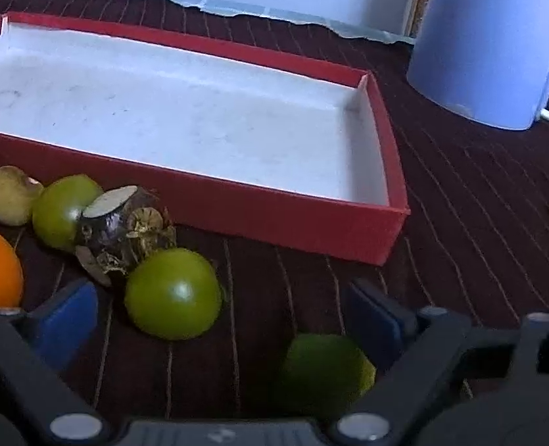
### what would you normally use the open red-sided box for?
it's normally used for holding or storing things.

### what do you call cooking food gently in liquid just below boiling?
simmering

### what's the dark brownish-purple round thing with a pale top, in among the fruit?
it looks like a mangosteen.

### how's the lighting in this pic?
it's fairly dim, with the dark tablecloth looking quite shadowy.

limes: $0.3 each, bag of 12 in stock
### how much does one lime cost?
$0.3

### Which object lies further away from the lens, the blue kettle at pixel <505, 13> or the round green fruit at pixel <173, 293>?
blue kettle

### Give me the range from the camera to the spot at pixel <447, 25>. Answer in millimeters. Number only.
417

